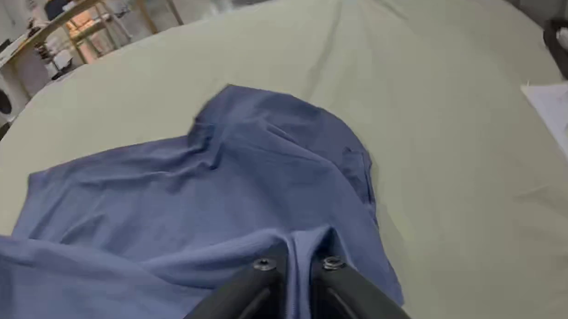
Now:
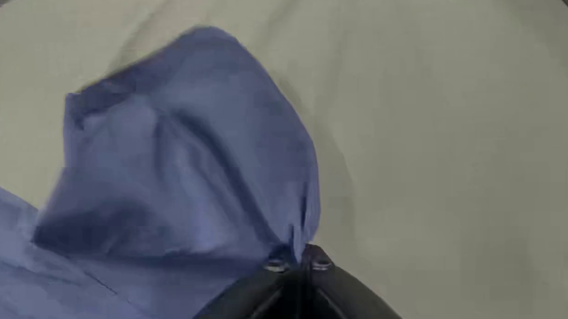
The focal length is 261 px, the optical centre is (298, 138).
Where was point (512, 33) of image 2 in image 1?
[466, 64]
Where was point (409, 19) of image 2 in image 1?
[388, 76]
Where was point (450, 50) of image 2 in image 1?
[415, 91]
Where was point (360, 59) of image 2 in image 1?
[359, 109]
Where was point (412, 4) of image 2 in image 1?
[390, 64]
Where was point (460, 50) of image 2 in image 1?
[422, 89]
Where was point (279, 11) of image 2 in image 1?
[308, 87]
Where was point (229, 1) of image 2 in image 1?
[274, 84]
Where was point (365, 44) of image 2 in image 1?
[362, 100]
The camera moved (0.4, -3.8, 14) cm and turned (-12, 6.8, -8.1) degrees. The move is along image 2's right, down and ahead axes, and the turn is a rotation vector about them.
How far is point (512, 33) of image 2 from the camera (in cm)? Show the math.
Match in image 1: (466, 64)
Lens distortion: too large to triangulate
Depth ≈ 21.4 cm
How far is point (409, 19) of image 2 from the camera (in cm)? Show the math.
Match in image 1: (388, 76)
Lens distortion: too large to triangulate
Depth ≈ 21.3 cm
